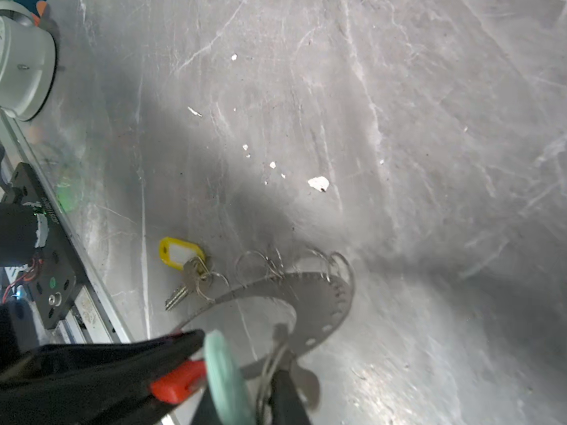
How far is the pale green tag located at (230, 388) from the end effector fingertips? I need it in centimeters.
1.9 cm
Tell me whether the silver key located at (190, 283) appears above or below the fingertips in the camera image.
above
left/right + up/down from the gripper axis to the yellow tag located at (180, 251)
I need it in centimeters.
4.9 cm to the left, then 6.7 cm down
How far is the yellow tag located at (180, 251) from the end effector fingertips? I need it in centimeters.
17.4 cm
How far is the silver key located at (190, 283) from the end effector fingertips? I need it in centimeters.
16.5 cm
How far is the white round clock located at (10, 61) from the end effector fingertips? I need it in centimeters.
44.7 cm
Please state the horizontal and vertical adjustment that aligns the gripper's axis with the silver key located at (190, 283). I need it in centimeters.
4.0 cm to the left, then 8.3 cm down
